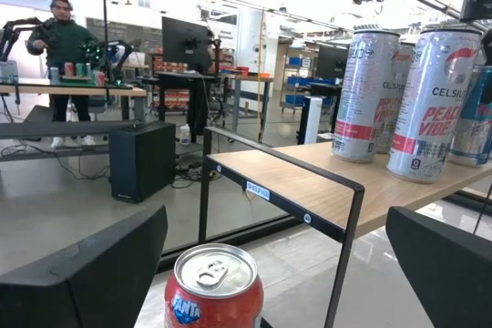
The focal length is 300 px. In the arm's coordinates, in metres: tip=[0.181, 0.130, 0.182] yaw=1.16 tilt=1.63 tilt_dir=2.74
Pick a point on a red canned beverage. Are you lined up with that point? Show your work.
Red canned beverage: at (213, 296)
Where the gripper would land if lowered vertically: below the image
Error right in the image ≈ -0.025 m
Error up in the image ≈ 0.042 m
Image right, in the arm's axes = (cos(yaw), sin(yaw)) = (cos(1.16), sin(1.16)) = (0.399, 0.917)
Image up, in the arm's axes = (-sin(yaw), cos(yaw)) = (-0.917, 0.399)
Move = error right × image right + error up × image up = -0.025 × (0.399, 0.917) + 0.042 × (-0.917, 0.399) = (-0.048, -0.006) m
New position = tip + move = (0.181, 0.130) + (-0.048, -0.006) = (0.133, 0.124) m
Length of the move = √((-0.048)² + (-0.006)²) = 0.048 m
Lined up (within 0.02 m)? 0.048 ≥ 0.02, so no
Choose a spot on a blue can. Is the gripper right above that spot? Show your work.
Blue can: at (478, 119)
Where the gripper would land if lowered vertically: below the image
Error right in the image ≈ 0.303 m
Error up in the image ≈ 0.310 m
Image right, in the arm's axes = (cos(yaw), sin(yaw)) = (cos(1.16), sin(1.16)) = (0.399, 0.917)
Image up, in the arm's axes = (-sin(yaw), cos(yaw)) = (-0.917, 0.399)
Move = error right × image right + error up × image up = 0.303 × (0.399, 0.917) + 0.310 × (-0.917, 0.399) = (-0.163, 0.402) m
New position = tip + move = (0.181, 0.130) + (-0.163, 0.402) = (0.018, 0.532) m
Length of the move = √((-0.163)² + 0.402²) = 0.434 m
Lined up (within 0.02 m)? 0.434 ≥ 0.02, so no
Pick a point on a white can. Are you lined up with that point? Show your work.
White can: at (445, 50)
Where the gripper would land if lowered vertically: below the image
Error right in the image ≈ 0.172 m
Error up in the image ≈ 0.213 m
Image right, in the arm's axes = (cos(yaw), sin(yaw)) = (cos(1.16), sin(1.16)) = (0.399, 0.917)
Image up, in the arm's axes = (-sin(yaw), cos(yaw)) = (-0.917, 0.399)
Move = error right × image right + error up × image up = 0.172 × (0.399, 0.917) + 0.213 × (-0.917, 0.399) = (-0.127, 0.243) m
New position = tip + move = (0.181, 0.130) + (-0.127, 0.243) = (0.054, 0.373) m
Length of the move = √((-0.127)² + 0.243²) = 0.274 m
Lined up (within 0.02 m)? 0.274 ≥ 0.02, so no
